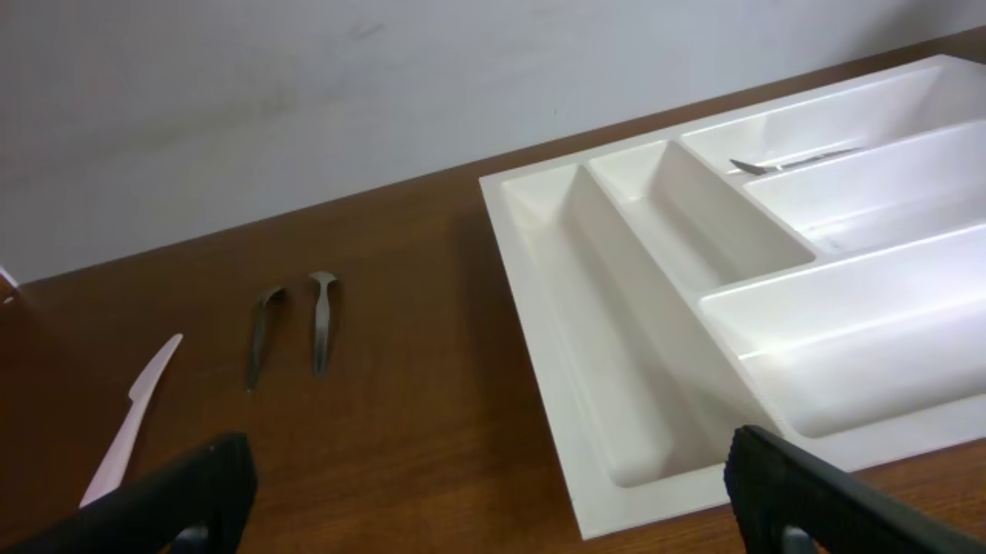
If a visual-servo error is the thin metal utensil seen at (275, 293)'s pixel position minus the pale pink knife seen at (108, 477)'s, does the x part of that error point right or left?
right

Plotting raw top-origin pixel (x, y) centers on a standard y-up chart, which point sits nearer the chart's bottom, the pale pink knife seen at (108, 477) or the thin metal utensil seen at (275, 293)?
the thin metal utensil

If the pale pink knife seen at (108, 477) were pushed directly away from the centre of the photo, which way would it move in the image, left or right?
left

